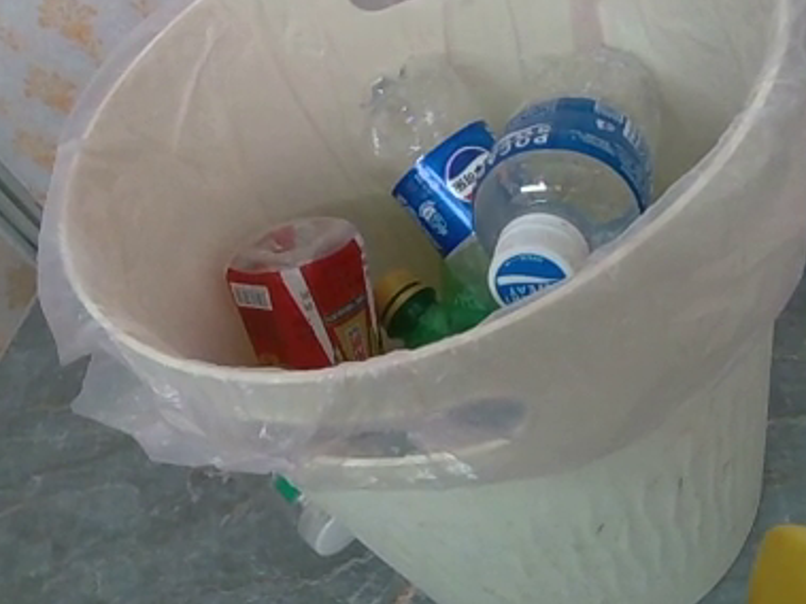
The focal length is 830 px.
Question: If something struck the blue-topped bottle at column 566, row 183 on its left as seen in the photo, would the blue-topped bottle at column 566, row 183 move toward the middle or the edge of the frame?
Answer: The edge.

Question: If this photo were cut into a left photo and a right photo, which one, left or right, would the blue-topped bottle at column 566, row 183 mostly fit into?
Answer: Right.

